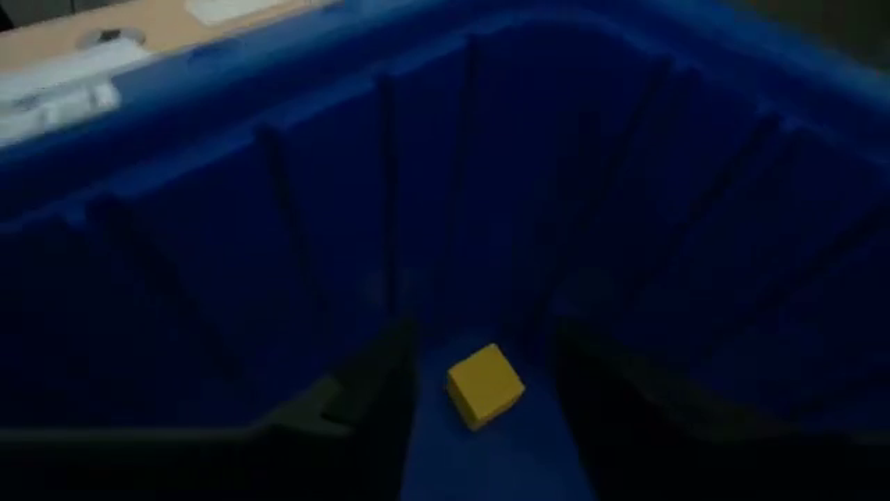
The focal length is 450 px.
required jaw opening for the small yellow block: 3.7 cm.
